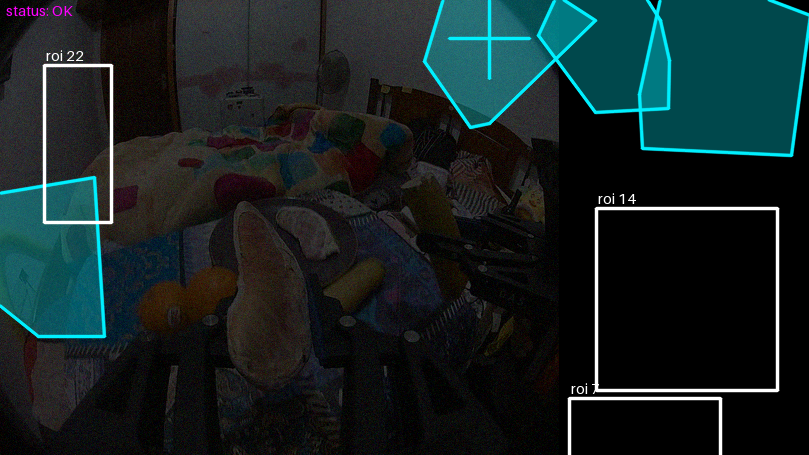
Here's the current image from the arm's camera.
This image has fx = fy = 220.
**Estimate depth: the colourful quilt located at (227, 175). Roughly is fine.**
approx. 485 millimeters

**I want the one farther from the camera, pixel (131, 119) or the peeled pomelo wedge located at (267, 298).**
pixel (131, 119)

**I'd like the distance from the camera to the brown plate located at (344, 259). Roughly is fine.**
approx. 251 millimeters

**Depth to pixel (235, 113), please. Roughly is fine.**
approx. 1523 millimeters

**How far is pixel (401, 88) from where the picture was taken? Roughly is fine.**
approx. 1104 millimeters

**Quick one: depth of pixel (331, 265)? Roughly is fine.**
approx. 252 millimeters

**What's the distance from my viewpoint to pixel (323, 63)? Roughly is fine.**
approx. 1343 millimeters

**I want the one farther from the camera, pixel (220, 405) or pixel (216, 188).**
pixel (216, 188)

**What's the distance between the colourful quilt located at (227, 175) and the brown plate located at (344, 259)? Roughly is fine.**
approx. 347 millimeters

